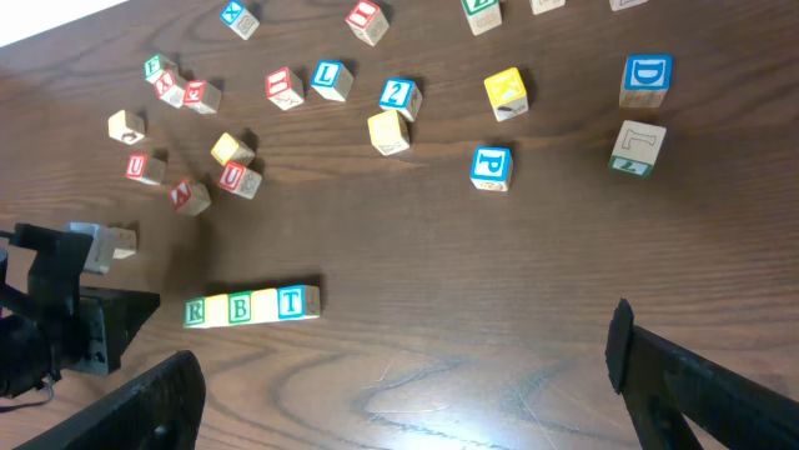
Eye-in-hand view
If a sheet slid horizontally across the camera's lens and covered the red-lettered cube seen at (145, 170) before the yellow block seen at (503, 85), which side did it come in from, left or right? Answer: Left
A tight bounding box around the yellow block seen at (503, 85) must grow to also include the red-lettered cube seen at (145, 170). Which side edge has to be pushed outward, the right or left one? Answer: Left
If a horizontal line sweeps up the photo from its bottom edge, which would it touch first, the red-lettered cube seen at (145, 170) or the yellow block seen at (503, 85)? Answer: The red-lettered cube
